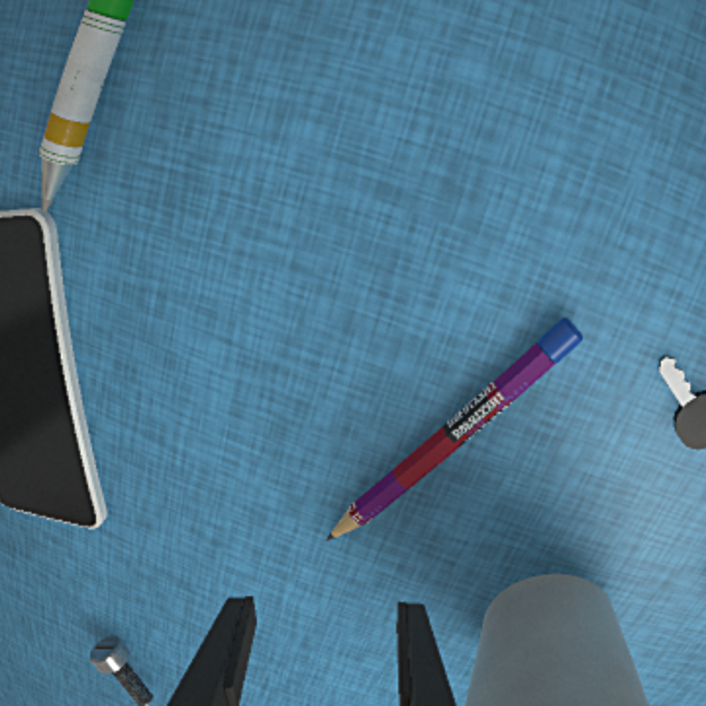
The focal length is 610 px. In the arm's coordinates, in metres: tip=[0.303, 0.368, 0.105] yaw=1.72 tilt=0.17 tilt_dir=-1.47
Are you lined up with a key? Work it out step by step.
Key: at (695, 408)
Going straight down, the gripper lands at: (395, 409)
Error right in the picture ≈ 0.110 m
Error up in the picture ≈ 0.010 m
Picture right, in the arm's axes = (cos(yaw), sin(yaw)) = (cos(1.72), sin(1.72)) = (-0.149, 0.989)
Picture up, in the arm's axes = (-sin(yaw), cos(yaw)) = (-0.989, -0.149)
Move = error right × picture right + error up × picture up = 0.110 × (-0.149, 0.989) + 0.010 × (-0.989, -0.149) = (-0.026, 0.107) m
Goal = tip + move = (0.303, 0.368) + (-0.026, 0.107) = (0.277, 0.475) m
Distance to move = √((-0.026)² + 0.107²) = 0.110 m
Lined up (within 0.02 m)? 0.110 ≥ 0.02, so no
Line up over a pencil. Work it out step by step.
Pencil: at (463, 424)
Going straight down, the gripper lands at: (395, 409)
Error right in the picture ≈ 0.025 m
Error up in the picture ≈ 0.000 m
Picture right, in the arm's axes = (cos(yaw), sin(yaw)) = (cos(1.72), sin(1.72)) = (-0.149, 0.989)
Picture up, in the arm's axes = (-sin(yaw), cos(yaw)) = (-0.989, -0.149)
Move = error right × picture right + error up × picture up = 0.025 × (-0.149, 0.989) + 0.000 × (-0.989, -0.149) = (-0.004, 0.025) m
Goal = tip + move = (0.303, 0.368) + (-0.004, 0.025) = (0.299, 0.393) m
Distance to move = √((-0.004)² + 0.025²) = 0.025 m
Already lined up (within 0.02 m)? 0.025 ≥ 0.02, so no
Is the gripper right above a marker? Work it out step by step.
Marker: at (79, 91)
Going straight down, the gripper lands at: (395, 409)
Error right in the picture ≈ -0.115 m
Error up in the picture ≈ 0.117 m
Picture right, in the arm's axes = (cos(yaw), sin(yaw)) = (cos(1.72), sin(1.72)) = (-0.149, 0.989)
Picture up, in the arm's axes = (-sin(yaw), cos(yaw)) = (-0.989, -0.149)
Move = error right × picture right + error up × picture up = -0.115 × (-0.149, 0.989) + 0.117 × (-0.989, -0.149) = (-0.099, -0.131) m
Goal = tip + move = (0.303, 0.368) + (-0.099, -0.131) = (0.204, 0.237) m
Distance to move = √((-0.099)² + (-0.131)²) = 0.164 m
Lined up (within 0.02 m)? 0.164 ≥ 0.02, so no
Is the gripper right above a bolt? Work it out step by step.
Bolt: at (114, 661)
Going straight down, the gripper lands at: (395, 409)
Error right in the picture ≈ -0.149 m
Error up in the picture ≈ -0.167 m
Picture right, in the arm's axes = (cos(yaw), sin(yaw)) = (cos(1.72), sin(1.72)) = (-0.149, 0.989)
Picture up, in the arm's axes = (-sin(yaw), cos(yaw)) = (-0.989, -0.149)
Move = error right × picture right + error up × picture up = -0.149 × (-0.149, 0.989) + (-0.167) × (-0.989, -0.149) = (0.187, -0.122) m
Goal = tip + move = (0.303, 0.368) + (0.187, -0.122) = (0.490, 0.246) m
Distance to move = √(0.187² + (-0.122)²) = 0.223 m
Lined up (within 0.02 m)? 0.223 ≥ 0.02, so no
